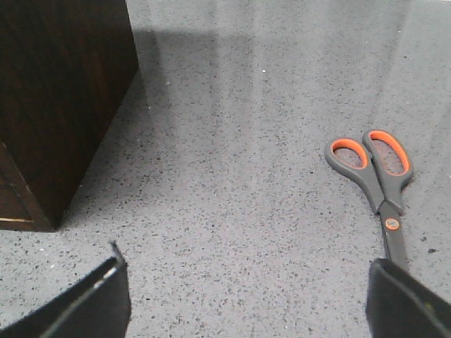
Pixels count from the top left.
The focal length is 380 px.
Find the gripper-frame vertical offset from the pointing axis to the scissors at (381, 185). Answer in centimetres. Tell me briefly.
Move 5.5 cm down.
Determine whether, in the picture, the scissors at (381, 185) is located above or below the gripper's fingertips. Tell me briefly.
In the picture, the scissors at (381, 185) is above the gripper's fingertips.
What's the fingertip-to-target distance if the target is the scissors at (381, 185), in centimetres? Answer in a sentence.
The gap between the jaw tips and the scissors at (381, 185) is about 25.5 cm.
